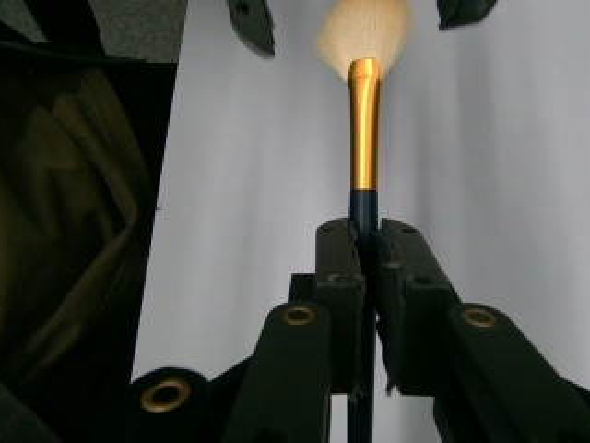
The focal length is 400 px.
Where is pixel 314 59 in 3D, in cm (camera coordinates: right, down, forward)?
(1.3, -10.3, 25.6)

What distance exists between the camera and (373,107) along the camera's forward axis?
8.8cm

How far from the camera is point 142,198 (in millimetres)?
309

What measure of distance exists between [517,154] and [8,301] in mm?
313

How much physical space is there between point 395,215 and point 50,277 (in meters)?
0.218

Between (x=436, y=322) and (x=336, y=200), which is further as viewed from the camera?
(x=336, y=200)

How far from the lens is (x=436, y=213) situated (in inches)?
8.65

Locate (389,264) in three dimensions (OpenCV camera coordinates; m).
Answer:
(0.019, 0.009, 0.079)

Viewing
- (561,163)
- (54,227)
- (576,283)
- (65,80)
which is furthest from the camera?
(65,80)

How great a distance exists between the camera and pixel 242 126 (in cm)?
24.2

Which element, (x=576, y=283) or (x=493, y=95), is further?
(x=493, y=95)

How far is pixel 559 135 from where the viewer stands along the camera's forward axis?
0.760ft

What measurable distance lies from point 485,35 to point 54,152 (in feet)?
1.005

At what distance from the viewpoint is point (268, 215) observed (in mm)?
224

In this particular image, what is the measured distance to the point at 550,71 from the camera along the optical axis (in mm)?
246

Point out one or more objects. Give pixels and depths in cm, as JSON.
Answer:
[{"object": "gold ferrule", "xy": [362, 120], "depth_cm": 8.8}]

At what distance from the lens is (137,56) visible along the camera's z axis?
1.016 meters
